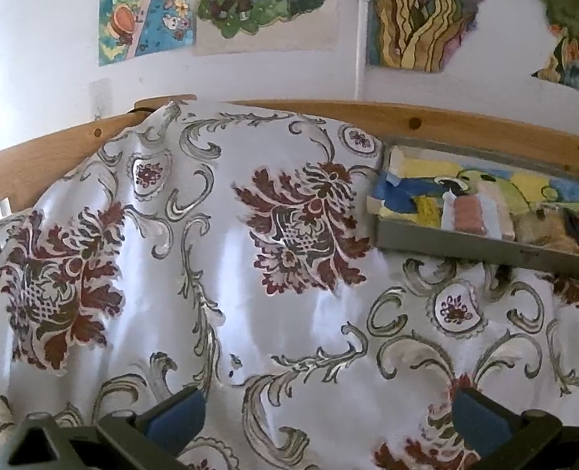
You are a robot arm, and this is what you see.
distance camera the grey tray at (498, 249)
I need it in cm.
36.4 cm

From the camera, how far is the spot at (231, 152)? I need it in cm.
43.9 cm

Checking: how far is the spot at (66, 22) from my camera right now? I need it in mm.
703 mm

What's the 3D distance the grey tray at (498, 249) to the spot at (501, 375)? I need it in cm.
14.2 cm

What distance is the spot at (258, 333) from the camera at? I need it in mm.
313 mm

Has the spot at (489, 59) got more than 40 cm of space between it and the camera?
yes

